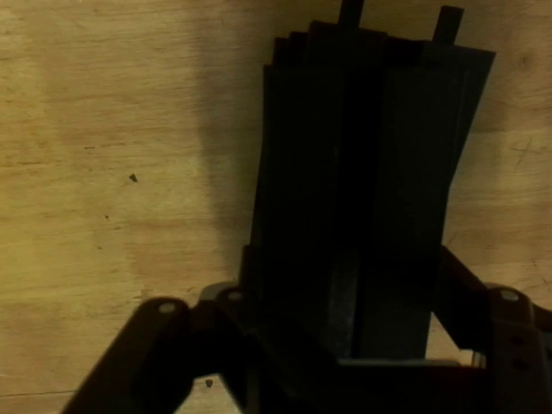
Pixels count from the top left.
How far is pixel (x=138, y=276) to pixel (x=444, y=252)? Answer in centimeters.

approximately 16.7 cm

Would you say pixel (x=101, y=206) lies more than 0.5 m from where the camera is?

no

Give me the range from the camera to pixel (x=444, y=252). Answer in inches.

approximately 6.1 in

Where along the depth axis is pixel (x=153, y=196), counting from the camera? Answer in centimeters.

approximately 22.3 cm

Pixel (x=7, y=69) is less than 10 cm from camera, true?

no

